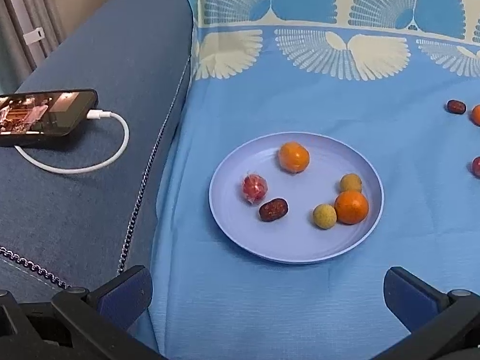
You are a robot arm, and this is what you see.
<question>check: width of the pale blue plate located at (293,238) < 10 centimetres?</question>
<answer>Nope.</answer>
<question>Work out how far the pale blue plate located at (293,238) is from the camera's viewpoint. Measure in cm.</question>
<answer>38.4 centimetres.</answer>
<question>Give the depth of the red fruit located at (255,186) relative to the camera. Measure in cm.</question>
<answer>40.7 centimetres.</answer>
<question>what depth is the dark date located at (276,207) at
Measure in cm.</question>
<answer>39.2 centimetres.</answer>
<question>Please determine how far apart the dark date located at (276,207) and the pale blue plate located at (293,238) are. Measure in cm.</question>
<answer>3.8 centimetres.</answer>
